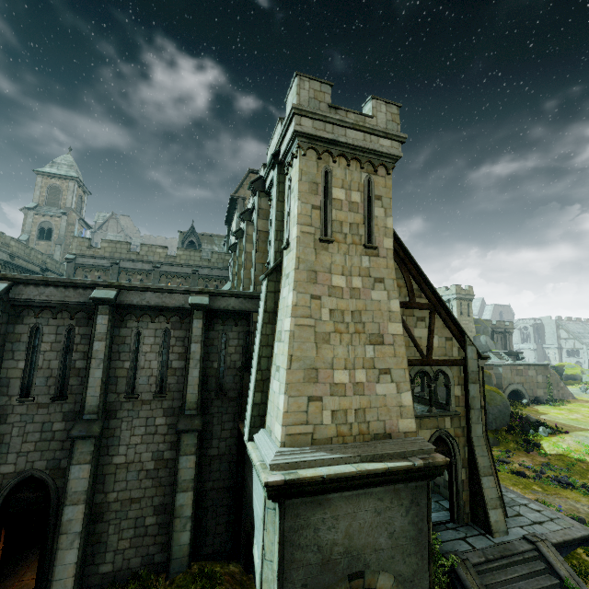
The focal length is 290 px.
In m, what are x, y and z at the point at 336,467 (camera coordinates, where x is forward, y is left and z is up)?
(7.60, -1.08, -4.45)

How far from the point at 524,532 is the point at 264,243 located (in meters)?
15.7

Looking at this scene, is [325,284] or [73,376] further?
[73,376]

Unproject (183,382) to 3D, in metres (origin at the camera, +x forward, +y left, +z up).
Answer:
(11.50, 4.33, -3.43)

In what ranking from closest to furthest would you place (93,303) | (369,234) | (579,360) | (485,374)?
(369,234), (93,303), (485,374), (579,360)

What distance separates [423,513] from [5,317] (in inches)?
570

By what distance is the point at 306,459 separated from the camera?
24.7 feet

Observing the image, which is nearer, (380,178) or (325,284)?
(325,284)

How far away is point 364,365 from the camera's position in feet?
29.2

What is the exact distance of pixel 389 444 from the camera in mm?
8469

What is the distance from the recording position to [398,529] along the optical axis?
7953mm

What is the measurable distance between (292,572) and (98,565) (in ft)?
23.9

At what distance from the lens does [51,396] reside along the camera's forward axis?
1018cm

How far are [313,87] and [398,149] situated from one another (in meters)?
3.58

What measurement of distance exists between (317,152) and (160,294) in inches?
305

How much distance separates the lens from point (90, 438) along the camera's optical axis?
973 centimetres

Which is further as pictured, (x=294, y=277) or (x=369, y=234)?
(x=369, y=234)

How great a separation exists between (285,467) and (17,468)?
915cm

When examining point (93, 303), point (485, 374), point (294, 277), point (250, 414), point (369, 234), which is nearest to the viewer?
point (294, 277)

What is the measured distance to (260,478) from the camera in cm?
710

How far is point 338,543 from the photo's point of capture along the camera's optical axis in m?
7.42

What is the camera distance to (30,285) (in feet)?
33.6

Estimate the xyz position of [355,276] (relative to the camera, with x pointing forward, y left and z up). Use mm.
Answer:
(9461, -1966, 577)
